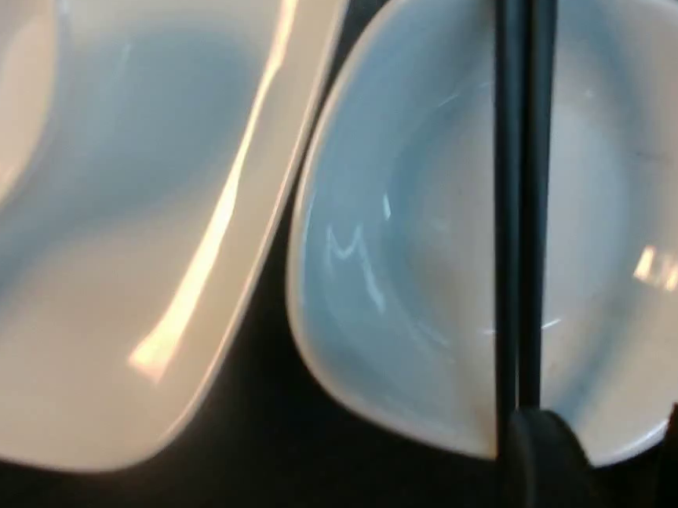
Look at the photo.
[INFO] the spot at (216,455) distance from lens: 23 centimeters.
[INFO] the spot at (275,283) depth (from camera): 22 centimeters.
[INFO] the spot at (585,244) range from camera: 22 centimeters.
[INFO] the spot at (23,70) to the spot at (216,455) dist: 13 centimeters.
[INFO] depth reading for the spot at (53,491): 23 centimeters.
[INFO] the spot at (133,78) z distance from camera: 21 centimeters.
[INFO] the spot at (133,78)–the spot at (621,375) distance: 17 centimeters.
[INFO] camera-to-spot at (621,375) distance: 21 centimeters.
